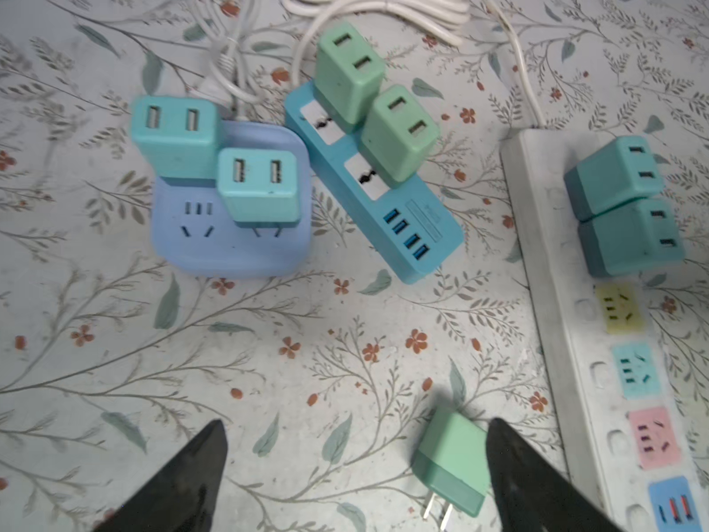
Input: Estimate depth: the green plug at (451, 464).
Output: 0.184 meters
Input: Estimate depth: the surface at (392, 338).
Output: 0.222 meters
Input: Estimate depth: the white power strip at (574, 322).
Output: 0.216 meters
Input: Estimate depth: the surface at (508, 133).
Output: 0.283 meters
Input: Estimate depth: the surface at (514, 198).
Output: 0.257 meters
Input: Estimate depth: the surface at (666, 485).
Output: 0.200 meters
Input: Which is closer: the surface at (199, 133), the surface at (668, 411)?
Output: the surface at (199, 133)
